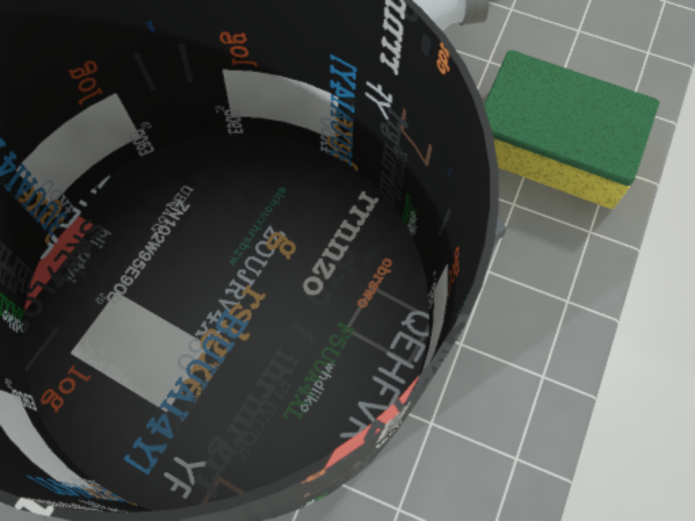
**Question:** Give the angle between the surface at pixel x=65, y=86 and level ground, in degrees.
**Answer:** 87 degrees

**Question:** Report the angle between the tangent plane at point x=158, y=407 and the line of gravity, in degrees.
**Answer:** 90 degrees

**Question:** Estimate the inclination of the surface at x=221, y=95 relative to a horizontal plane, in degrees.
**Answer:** 87 degrees

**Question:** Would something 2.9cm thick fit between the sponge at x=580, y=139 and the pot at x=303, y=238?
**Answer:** yes

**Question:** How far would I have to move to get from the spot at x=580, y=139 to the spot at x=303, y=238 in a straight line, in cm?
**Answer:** 15.4cm

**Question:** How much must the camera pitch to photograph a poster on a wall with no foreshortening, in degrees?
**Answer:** 67 degrees

